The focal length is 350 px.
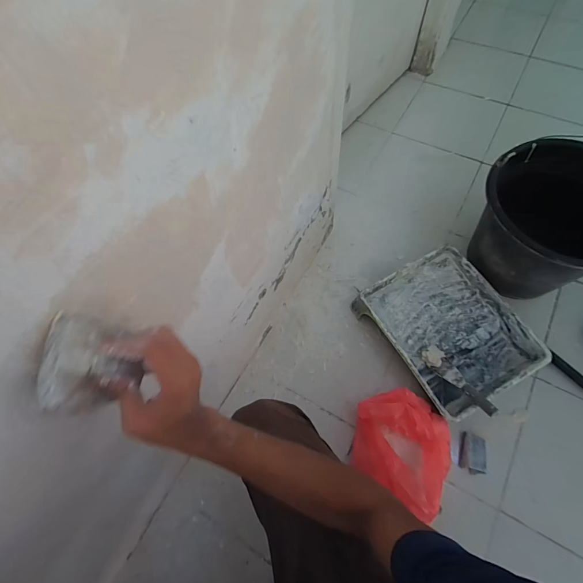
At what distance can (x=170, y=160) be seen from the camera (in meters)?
0.34

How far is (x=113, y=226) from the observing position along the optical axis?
30.9cm

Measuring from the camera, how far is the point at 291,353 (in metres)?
0.85

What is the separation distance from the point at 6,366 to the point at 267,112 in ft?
1.25

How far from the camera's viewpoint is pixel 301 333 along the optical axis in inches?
34.12

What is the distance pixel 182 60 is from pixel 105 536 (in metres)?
0.72

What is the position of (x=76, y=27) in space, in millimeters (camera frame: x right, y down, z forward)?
(-131, -161, 211)

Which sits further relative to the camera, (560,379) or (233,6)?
(560,379)

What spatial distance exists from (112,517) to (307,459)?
0.40m

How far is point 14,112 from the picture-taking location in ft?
0.67

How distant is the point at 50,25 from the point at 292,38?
0.30 m

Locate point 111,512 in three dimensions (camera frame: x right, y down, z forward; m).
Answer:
(-0.291, 0.357, 0.560)

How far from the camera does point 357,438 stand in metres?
0.73

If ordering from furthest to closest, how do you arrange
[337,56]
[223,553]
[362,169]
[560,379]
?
[362,169] → [560,379] → [223,553] → [337,56]

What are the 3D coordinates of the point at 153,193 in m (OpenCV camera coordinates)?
(-0.133, -0.095, 0.335)

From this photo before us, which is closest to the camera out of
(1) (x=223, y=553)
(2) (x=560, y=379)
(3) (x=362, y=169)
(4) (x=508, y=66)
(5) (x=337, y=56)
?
(5) (x=337, y=56)

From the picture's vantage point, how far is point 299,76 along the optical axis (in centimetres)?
46.9

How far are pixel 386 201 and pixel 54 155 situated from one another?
3.109 feet

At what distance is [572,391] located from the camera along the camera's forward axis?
77.4cm

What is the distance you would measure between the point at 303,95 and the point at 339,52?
0.10 meters

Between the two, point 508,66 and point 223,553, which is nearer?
point 223,553

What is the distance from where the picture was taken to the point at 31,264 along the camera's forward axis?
25.7 centimetres

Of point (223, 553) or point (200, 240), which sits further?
point (223, 553)
